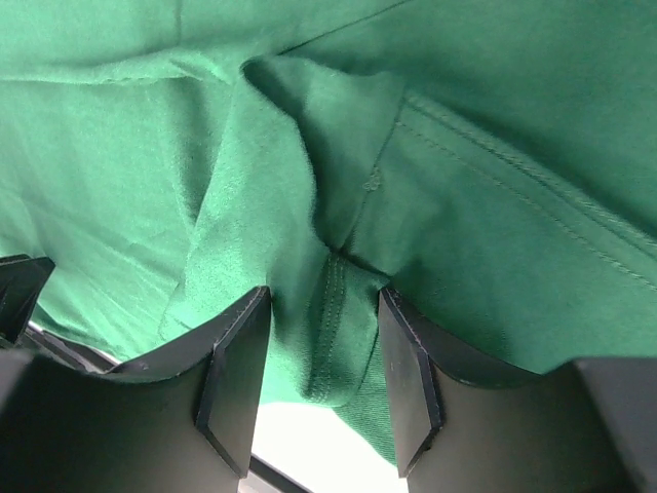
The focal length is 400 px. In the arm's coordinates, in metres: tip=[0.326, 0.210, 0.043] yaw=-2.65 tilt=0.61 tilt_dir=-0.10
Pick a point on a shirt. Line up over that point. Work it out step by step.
Shirt: pixel (334, 340)
Where the gripper would land: (322, 294)
Gap right in the image ≈ 0.006 m
Gap up in the image ≈ -0.018 m
Image right, in the arm's axes = (cos(yaw), sin(yaw)) = (cos(-2.65), sin(-2.65)) = (-0.882, -0.472)
Image up, in the arm's axes = (-sin(yaw), cos(yaw)) = (0.472, -0.882)
Move = gap right × image right + gap up × image up = 0.006 × (-0.882, -0.472) + (-0.018) × (0.472, -0.882) = (-0.014, 0.013) m
Target = tip + move = (0.326, 0.210) + (-0.014, 0.013) = (0.312, 0.223) m
Length of the move = √((-0.014)² + 0.013²) = 0.019 m
Lined up before the move (within 0.02 m)? 0.019 < 0.02, so yes
